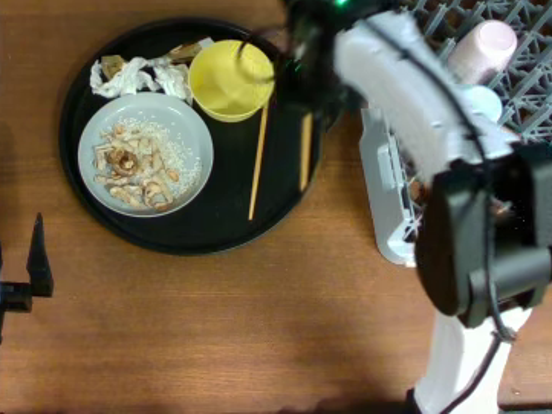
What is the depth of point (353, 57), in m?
0.613
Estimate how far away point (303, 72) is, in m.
0.764
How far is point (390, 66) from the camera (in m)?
0.575
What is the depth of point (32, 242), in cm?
73.3
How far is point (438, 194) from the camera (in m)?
0.491
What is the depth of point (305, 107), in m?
0.802
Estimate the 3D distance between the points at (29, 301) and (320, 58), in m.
0.393
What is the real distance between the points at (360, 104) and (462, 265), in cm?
32.9
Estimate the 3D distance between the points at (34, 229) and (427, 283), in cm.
40.1
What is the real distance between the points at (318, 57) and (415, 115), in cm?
15.9
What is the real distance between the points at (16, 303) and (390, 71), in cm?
43.7
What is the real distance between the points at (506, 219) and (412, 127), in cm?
9.9
